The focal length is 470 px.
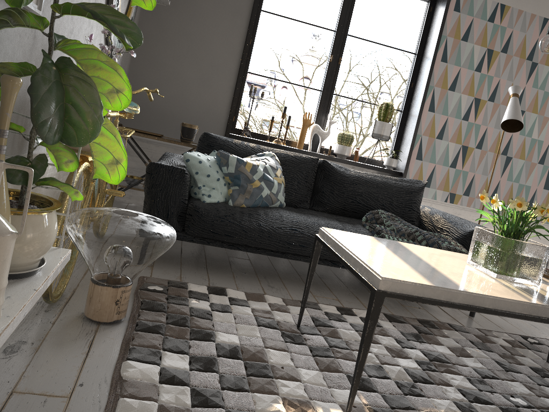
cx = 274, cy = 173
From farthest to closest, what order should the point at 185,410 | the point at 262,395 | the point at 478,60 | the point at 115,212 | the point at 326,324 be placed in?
1. the point at 478,60
2. the point at 326,324
3. the point at 115,212
4. the point at 262,395
5. the point at 185,410

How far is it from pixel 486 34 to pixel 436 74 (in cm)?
65

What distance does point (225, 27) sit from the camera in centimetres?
421

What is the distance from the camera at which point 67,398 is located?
1.38 m

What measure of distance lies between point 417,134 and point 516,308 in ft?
10.5

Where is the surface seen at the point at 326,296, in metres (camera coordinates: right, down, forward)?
(0.32, 0.74, 2.86)

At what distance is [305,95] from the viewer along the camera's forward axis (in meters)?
10.2

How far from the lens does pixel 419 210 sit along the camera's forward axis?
3.60 metres

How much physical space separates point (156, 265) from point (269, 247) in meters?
0.66

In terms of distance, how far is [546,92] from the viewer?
4.88 m

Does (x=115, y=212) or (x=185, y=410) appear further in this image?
(x=115, y=212)

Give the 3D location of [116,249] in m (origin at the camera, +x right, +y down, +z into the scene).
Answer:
(-0.57, 0.27, 1.71)

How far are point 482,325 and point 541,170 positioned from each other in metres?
2.66

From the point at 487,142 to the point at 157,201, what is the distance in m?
3.59

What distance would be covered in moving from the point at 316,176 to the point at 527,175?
2754 mm

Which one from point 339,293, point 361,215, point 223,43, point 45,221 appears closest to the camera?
point 45,221

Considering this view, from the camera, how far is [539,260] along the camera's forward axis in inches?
76.9

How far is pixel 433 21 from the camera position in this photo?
4704mm

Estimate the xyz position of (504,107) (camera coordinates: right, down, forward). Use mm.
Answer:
(2330, -669, 4811)

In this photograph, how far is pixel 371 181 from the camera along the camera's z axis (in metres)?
3.46

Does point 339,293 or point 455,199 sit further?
point 455,199

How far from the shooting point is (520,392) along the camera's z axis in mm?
2086
